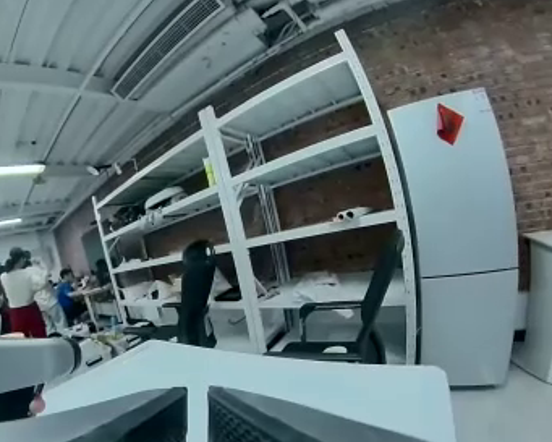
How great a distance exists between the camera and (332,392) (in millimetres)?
367

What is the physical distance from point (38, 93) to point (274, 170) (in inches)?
91.29

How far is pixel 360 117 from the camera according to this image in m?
1.856

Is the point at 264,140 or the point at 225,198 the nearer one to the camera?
the point at 225,198

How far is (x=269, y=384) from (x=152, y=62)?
2294 mm

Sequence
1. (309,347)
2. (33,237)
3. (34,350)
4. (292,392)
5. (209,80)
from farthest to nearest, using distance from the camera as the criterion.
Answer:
(33,237) > (209,80) > (309,347) > (292,392) > (34,350)

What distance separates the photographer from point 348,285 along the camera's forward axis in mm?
1632

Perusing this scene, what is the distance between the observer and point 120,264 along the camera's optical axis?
2640 millimetres

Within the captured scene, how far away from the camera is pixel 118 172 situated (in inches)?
87.71

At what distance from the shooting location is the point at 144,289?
251.8cm

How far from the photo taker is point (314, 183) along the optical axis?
6.708 feet

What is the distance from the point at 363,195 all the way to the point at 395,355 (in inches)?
43.69

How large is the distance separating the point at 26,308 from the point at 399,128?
3.486 m

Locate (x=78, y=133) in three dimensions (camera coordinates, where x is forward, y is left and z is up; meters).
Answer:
(2.420, 2.396, 1.268)

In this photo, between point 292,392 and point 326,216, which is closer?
point 292,392

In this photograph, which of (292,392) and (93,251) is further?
(93,251)

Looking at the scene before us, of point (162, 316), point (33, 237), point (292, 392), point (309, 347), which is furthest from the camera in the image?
point (33, 237)

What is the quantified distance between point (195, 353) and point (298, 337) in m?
1.381

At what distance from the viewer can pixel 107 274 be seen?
3244 millimetres

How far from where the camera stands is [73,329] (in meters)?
1.864

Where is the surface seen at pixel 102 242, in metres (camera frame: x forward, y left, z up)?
(2.421, 2.053, -0.193)

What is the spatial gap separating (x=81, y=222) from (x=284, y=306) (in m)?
4.394

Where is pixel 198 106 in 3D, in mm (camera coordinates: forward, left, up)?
(2448, 750, 1248)
